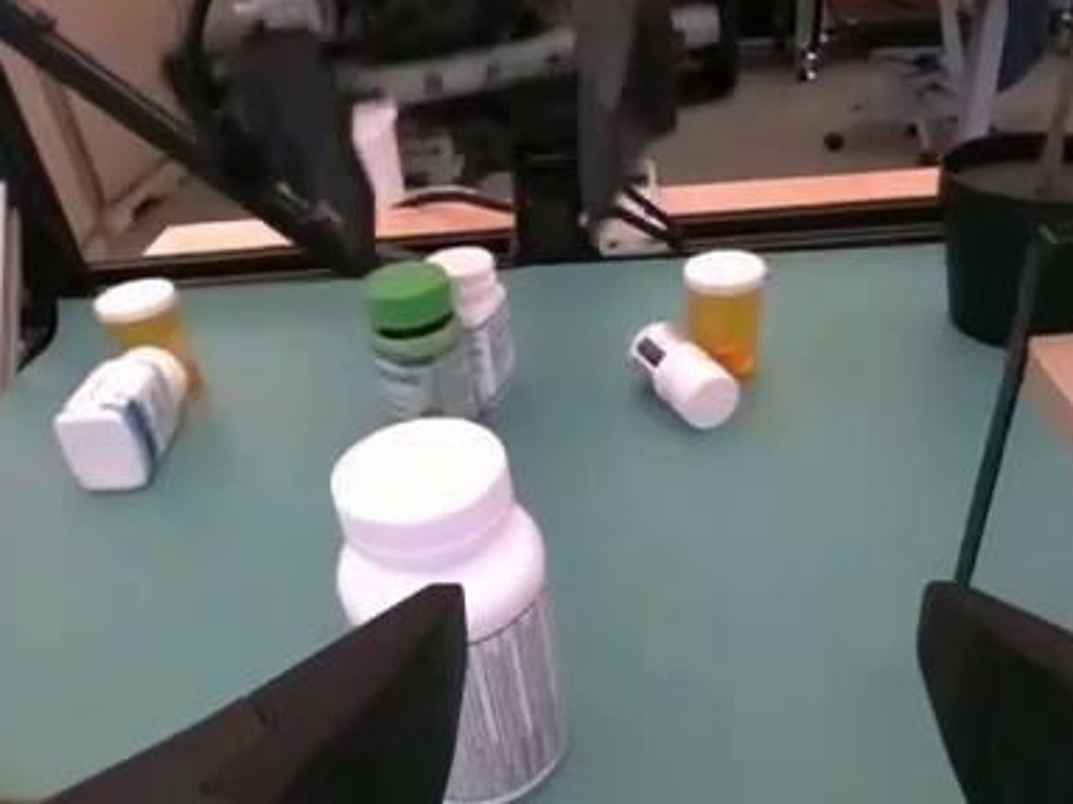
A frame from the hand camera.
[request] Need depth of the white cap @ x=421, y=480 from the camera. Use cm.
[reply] 25.7
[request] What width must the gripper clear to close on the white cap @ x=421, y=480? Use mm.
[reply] 48
